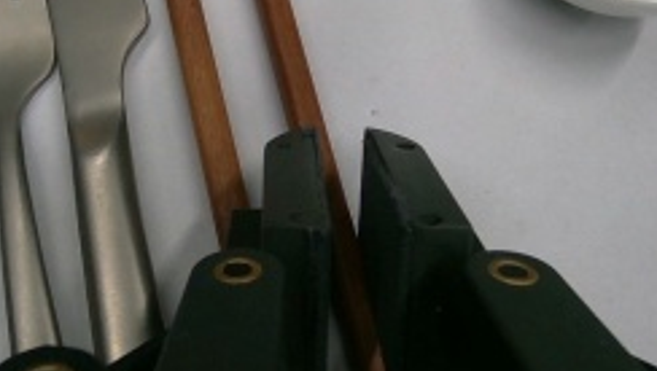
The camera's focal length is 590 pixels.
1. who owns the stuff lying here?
I can't tell who owns any of it from a photo.
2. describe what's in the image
A dark two-jaw gripper is positioned around one of two thin brown wooden sticks, with two silver metal utensils to the left and part of a white object at the top right.
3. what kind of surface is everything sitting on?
It's a plain, smooth white or light grey surface.
4. What depth does the camera see pixel column 100, row 197 at in millimetres? Return JSON.
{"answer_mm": 107}
5. Determine the distance from pixel column 593, row 227 to the knife at column 90, row 22. I need it in millimetres. Return JSON.
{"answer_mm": 115}
